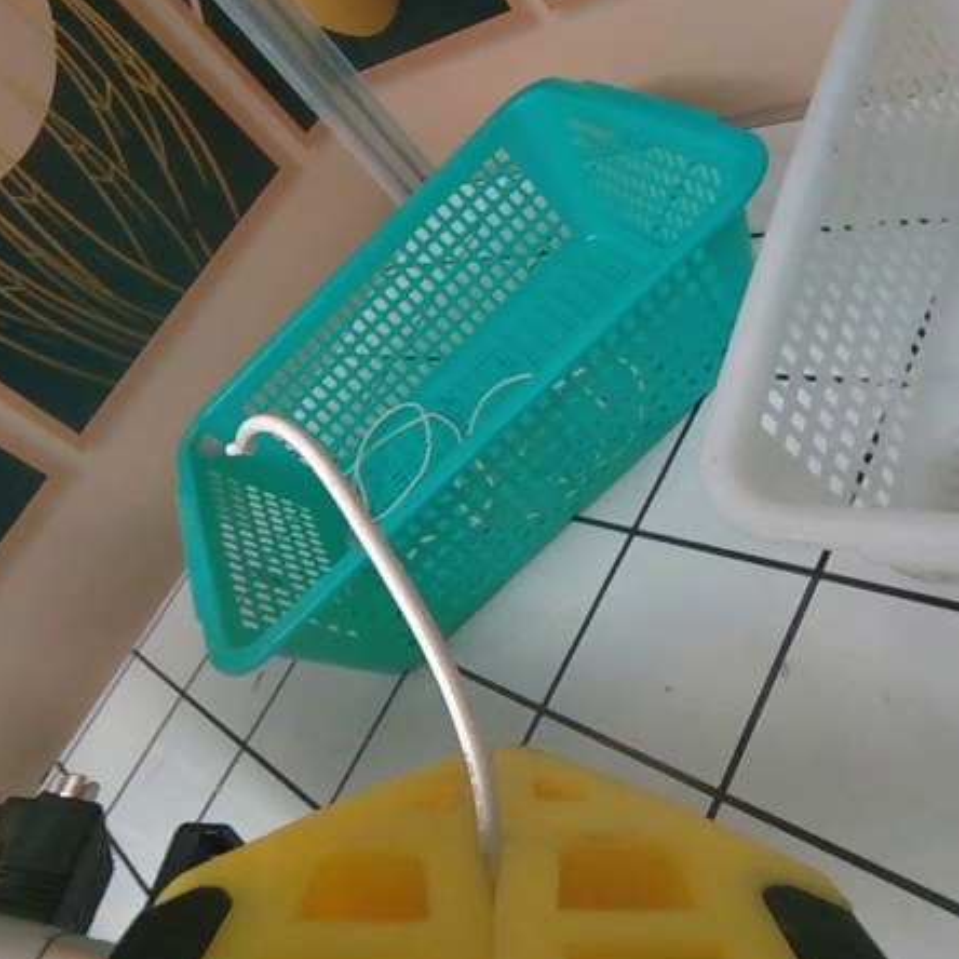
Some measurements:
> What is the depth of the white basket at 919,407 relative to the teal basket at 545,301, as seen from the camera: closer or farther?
Closer.
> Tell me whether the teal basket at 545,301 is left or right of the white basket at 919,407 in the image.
Left.
